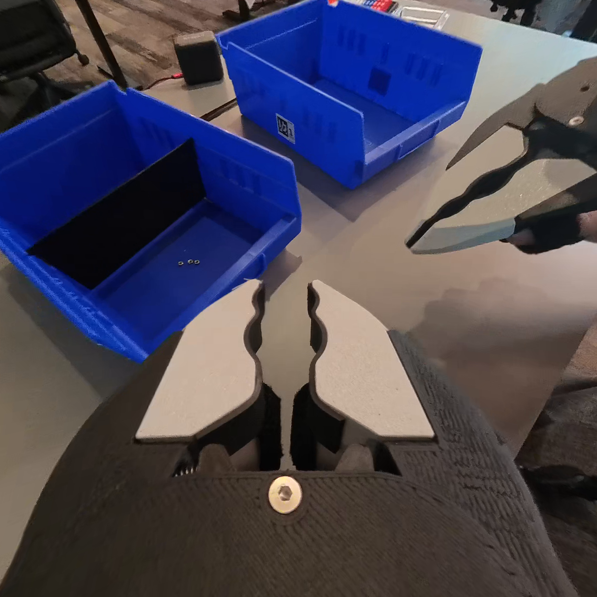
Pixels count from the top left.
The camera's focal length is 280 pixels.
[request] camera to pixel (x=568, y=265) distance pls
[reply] 31.6 centimetres
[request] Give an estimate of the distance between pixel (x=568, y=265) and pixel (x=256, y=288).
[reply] 37.1 centimetres
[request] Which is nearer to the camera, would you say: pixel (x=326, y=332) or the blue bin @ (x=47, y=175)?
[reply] pixel (x=326, y=332)
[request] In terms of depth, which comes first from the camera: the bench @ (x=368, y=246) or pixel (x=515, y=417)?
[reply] pixel (x=515, y=417)
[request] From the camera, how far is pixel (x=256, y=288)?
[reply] 11.7 centimetres
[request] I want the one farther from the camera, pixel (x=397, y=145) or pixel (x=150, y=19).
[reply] pixel (x=150, y=19)
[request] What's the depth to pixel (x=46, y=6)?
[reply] 132.5 centimetres
